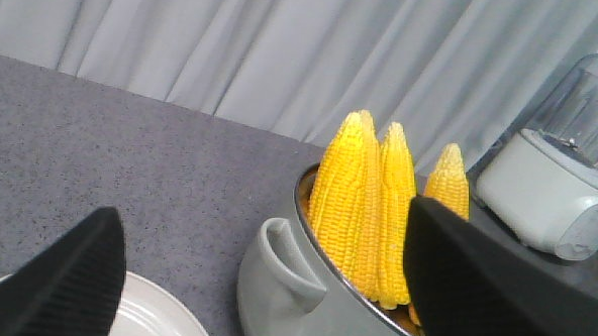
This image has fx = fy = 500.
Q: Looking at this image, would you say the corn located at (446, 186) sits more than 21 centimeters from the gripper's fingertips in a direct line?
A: yes
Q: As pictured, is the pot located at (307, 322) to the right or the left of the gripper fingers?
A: right
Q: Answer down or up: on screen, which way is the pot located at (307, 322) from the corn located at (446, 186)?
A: down
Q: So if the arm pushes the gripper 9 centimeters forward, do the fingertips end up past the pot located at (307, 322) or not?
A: no
